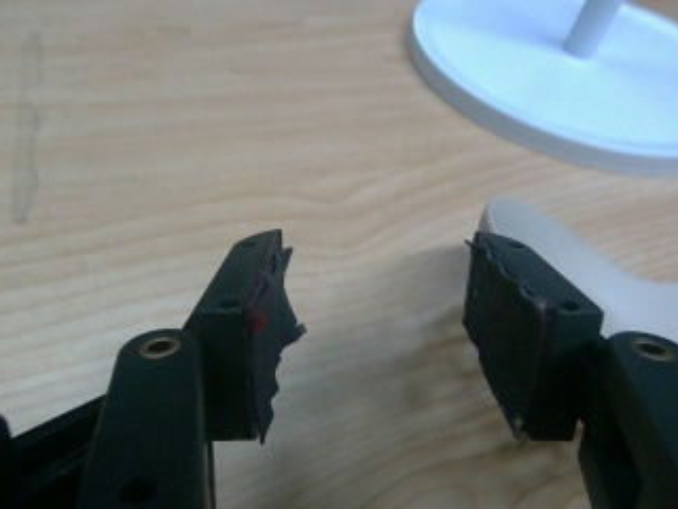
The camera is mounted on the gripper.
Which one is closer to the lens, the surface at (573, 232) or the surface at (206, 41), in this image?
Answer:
the surface at (573, 232)
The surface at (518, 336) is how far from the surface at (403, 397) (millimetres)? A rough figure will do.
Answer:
72 millimetres
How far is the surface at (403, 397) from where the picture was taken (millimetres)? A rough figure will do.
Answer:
146 millimetres
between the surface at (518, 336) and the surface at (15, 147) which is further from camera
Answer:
the surface at (15, 147)
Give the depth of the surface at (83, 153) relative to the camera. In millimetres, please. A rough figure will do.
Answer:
201 millimetres
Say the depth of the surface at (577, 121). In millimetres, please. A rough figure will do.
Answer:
238 millimetres
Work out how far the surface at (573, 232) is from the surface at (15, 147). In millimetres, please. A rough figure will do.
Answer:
247 millimetres
